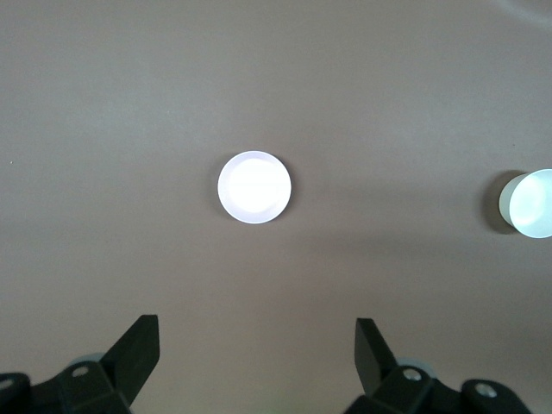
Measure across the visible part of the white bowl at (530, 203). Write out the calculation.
True span ≈ 10.5 cm
Opposite edges: (525, 173), (525, 235)
Span in pixels = 235 - 173 = 62 px
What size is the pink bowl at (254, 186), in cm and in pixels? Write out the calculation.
True span ≈ 12.4 cm
Opposite edges: (217, 187), (291, 187)
Span in pixels = 291 - 217 = 74 px
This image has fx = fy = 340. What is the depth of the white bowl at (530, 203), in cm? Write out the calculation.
Distance = focal length × true span / span in pixels = 340 × 10.5 / 62 = 57.6 cm
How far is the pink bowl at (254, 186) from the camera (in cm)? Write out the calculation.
Distance = focal length × true span / span in pixels = 340 × 12.4 / 74 = 57.0 cm
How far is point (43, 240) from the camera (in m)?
0.592
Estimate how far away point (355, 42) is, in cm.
55.5
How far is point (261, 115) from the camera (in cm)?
57.0
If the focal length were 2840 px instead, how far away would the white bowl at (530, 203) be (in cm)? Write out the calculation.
Distance = focal length × true span / span in pixels = 2840 × 10.5 / 62 = 481.0 cm
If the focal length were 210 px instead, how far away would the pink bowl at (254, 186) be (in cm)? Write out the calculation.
Distance = focal length × true span / span in pixels = 210 × 12.4 / 74 = 35.2 cm
